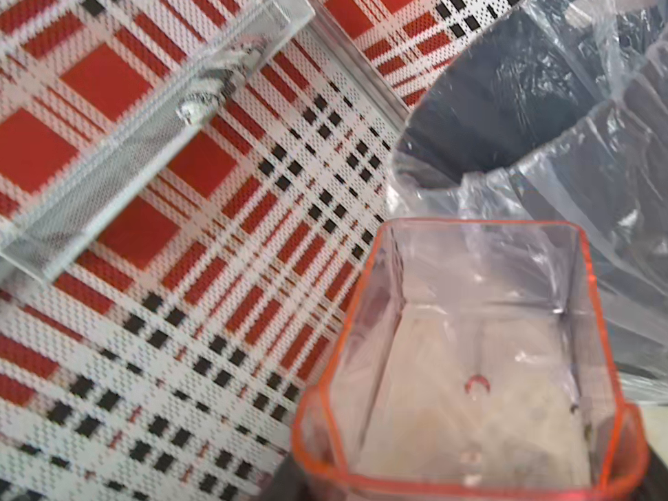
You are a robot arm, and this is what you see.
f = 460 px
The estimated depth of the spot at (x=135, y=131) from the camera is 0.641 metres.
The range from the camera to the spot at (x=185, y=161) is 0.717 metres.
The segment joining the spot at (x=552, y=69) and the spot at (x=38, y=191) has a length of 0.600 metres.
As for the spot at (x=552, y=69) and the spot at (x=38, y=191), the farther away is the spot at (x=38, y=191).
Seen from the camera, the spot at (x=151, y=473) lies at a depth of 0.713 metres.
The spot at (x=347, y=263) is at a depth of 0.841 metres.
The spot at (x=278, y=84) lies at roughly 0.775 metres from the camera.
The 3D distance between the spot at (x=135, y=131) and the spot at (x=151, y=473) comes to 0.406 metres.
